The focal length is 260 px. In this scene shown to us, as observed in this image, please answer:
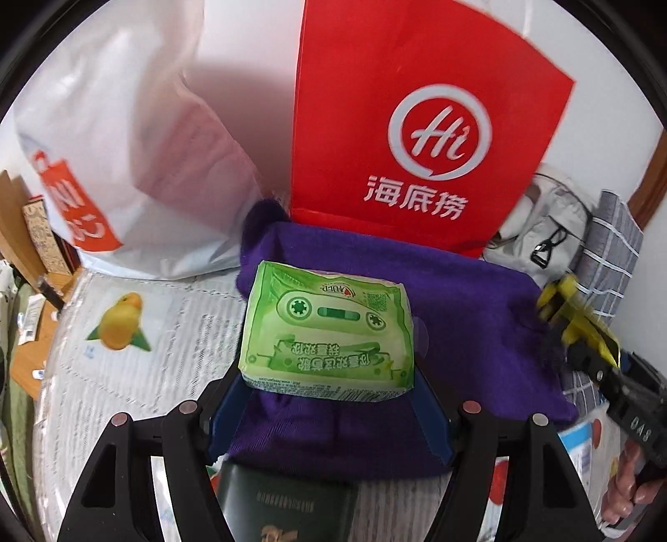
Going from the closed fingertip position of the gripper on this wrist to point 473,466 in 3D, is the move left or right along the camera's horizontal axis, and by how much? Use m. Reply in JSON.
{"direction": "right", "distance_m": 0.038}

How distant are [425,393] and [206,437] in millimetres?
78

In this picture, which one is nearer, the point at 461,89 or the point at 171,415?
the point at 171,415

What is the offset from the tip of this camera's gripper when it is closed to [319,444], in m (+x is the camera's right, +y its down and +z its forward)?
(-0.006, 0.076, 0.030)

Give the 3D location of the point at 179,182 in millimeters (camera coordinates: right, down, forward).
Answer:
(-100, -71, 139)

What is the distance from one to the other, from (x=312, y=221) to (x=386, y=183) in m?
0.082

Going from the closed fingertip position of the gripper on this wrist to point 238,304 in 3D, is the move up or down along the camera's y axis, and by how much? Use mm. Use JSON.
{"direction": "up", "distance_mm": 21}

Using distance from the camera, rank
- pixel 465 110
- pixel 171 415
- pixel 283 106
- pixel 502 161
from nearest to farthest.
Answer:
pixel 171 415 < pixel 465 110 < pixel 502 161 < pixel 283 106

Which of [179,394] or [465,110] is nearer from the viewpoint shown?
[465,110]

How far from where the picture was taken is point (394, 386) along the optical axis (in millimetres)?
97

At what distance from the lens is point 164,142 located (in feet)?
0.366

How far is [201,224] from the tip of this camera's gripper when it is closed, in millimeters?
142

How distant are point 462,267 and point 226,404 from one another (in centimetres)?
26.8

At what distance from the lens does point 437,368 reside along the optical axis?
21.8 centimetres

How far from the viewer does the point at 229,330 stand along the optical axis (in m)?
0.216

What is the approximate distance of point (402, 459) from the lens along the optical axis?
0.165 meters

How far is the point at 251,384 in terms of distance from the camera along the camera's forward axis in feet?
0.304

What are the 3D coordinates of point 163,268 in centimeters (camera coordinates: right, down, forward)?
(-14.9, -1.9, 19.5)

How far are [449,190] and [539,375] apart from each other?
23.4cm

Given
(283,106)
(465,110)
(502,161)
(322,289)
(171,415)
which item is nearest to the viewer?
(171,415)

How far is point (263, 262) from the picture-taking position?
11.3 cm

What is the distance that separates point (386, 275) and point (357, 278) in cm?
14.5

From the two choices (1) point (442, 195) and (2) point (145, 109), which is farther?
(1) point (442, 195)

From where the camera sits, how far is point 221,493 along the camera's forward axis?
0.098m

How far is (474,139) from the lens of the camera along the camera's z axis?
0.502 feet

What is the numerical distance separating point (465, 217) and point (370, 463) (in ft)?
0.761

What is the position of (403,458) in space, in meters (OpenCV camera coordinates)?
(0.059, 0.134, 0.166)
